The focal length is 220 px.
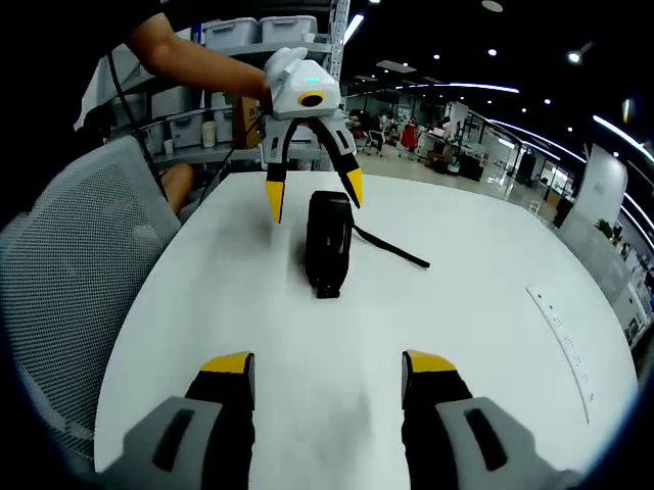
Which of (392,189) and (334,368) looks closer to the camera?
(334,368)

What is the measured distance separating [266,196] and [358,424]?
0.408 m

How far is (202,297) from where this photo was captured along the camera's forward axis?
0.668ft

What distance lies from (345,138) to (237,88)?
186 mm

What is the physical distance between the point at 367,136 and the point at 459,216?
4206 mm

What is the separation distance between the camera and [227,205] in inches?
14.66

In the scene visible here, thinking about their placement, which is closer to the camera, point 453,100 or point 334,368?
point 334,368

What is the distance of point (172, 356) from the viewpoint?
142mm

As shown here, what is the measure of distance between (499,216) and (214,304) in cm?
73.9

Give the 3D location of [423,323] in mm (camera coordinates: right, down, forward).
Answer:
(100, 75, 209)

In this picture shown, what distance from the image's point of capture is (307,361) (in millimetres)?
167

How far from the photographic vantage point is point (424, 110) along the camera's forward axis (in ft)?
15.018

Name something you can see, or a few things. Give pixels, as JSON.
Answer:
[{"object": "grey mesh chair", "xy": [73, 306]}]

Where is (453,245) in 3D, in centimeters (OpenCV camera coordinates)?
(21.7, -1.4, 34.1)

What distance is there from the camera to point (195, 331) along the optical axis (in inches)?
6.71

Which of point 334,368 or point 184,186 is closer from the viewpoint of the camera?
point 334,368

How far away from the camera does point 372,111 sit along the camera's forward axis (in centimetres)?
471.9

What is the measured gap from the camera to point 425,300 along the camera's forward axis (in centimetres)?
23.5
